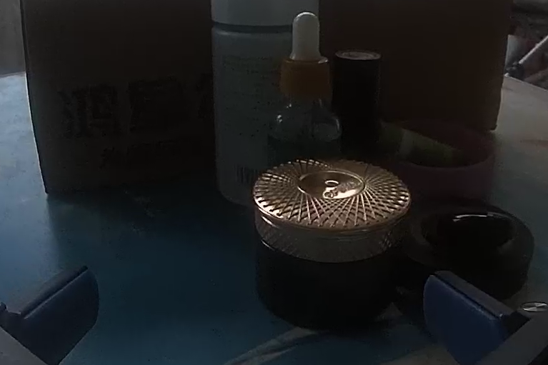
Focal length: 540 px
Query: Using the black tape roll as the anchor, which vertical direction in the image is the white bottle at (253, 18)? Pick up or down.
(A) down
(B) up
Result: (B)
Query: On screen, must the gold lid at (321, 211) move down or up to reach the white bottle at (253, 18)?
(A) down
(B) up
Result: (B)
Query: Which horizontal direction in the frame leads the white bottle at (253, 18) to the black tape roll?
(A) left
(B) right
Result: (B)
Query: Find the black tape roll in the image. Is the gold lid to the right or left of it?
(A) right
(B) left
Result: (B)
Query: The dropper bottle at (304, 127) stays where it is. Does the black tape roll need to be moved left or right to reach it?
(A) left
(B) right
Result: (A)
Query: The direction from the white bottle at (253, 18) to the dropper bottle at (304, 127) in the image: down or up?
(A) up
(B) down
Result: (B)
Query: Check this for me: is the gold lid narrower than 10 centimetres?
(A) Yes
(B) No
Result: (A)
